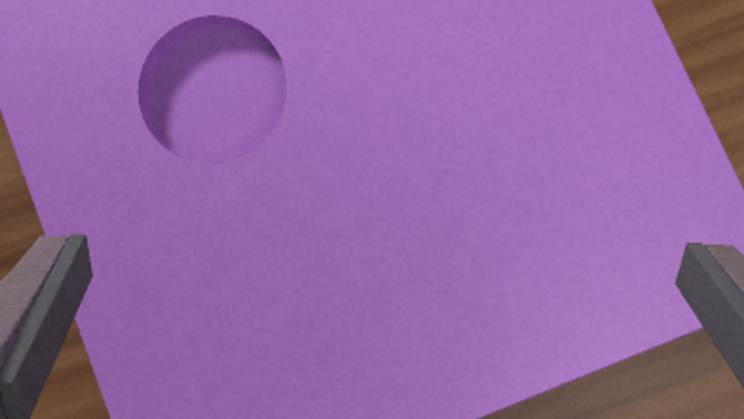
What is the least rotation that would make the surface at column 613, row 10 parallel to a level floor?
0°.
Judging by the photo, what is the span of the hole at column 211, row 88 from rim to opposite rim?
39 mm.
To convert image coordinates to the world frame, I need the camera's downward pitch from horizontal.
87°.
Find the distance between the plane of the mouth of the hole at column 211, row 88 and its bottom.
9 mm.
